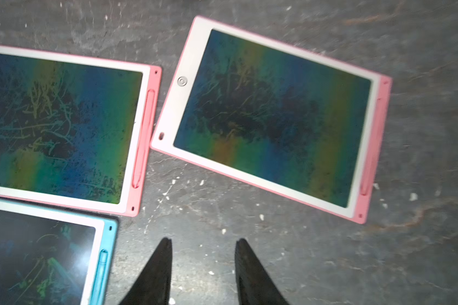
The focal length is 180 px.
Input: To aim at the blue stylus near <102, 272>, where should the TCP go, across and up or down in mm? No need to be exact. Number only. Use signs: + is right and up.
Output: (-126, -140)
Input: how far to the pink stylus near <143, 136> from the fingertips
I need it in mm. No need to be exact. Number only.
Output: 179
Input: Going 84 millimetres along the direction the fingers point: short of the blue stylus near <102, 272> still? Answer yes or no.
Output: No.
